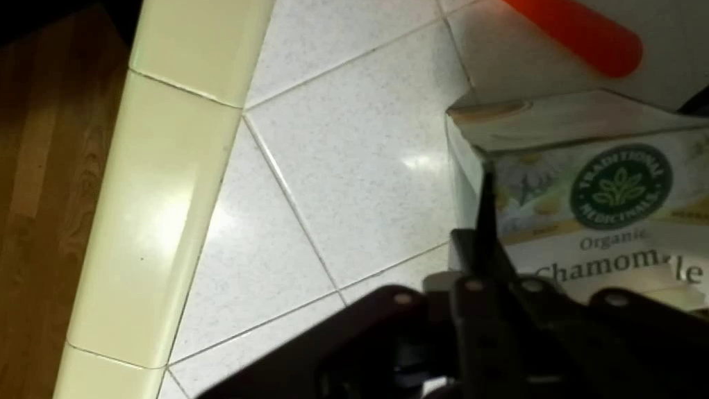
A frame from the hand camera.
Q: Estimate the camera's range to point (556, 33). Measure in millimetres. Number only.
A: 245
Q: For this image, determine the depth of point (585, 347). Measure in millimetres. Number only.
A: 93
Q: Is point (82, 393) set back farther from the camera than point (563, 232)? (Y/N)
A: Y
Q: Tell me if point (276, 368) is nearer to the camera than 58 mm. (Y/N)
A: N
Q: I need to know which is nearer the camera, point (607, 159) or point (192, 10).
A: point (607, 159)
